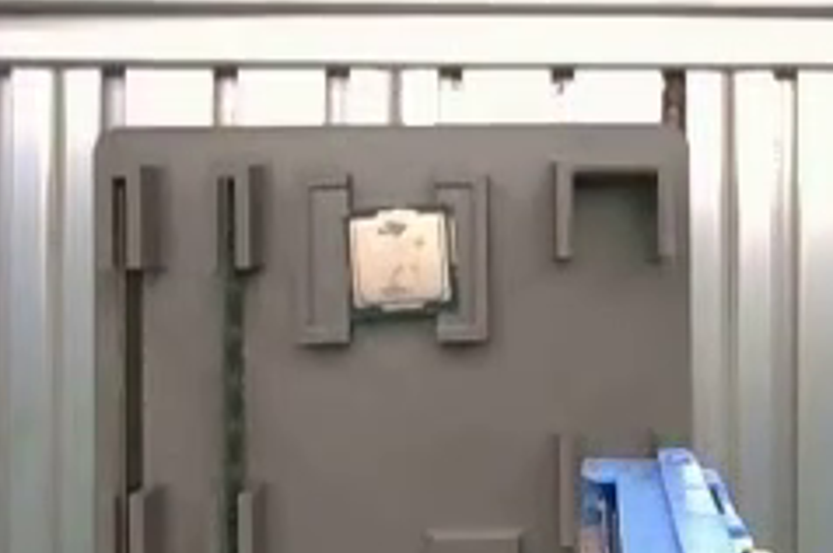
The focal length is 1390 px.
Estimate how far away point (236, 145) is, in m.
0.477
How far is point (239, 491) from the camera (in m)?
0.465
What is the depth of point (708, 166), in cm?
49.6
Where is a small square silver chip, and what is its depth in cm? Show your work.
Position in the image: (404, 246)
Edge pixels: (351, 262), (449, 262)
Span in pixels = 449 - 351 = 98 px
Real span ≈ 3.3 cm
Depth = focal length × real span / span in pixels = 1390 × 3.3 / 98 = 46.8 cm
